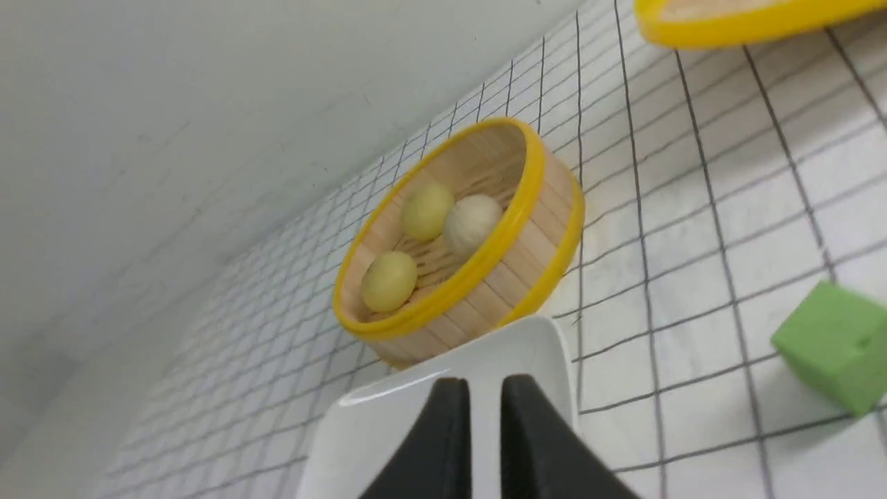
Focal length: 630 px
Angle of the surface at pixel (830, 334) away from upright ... 87 degrees
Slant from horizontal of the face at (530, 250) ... 87 degrees
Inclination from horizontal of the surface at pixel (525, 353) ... 30 degrees
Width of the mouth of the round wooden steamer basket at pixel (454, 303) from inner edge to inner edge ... 0.20 m
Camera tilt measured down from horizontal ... 27 degrees
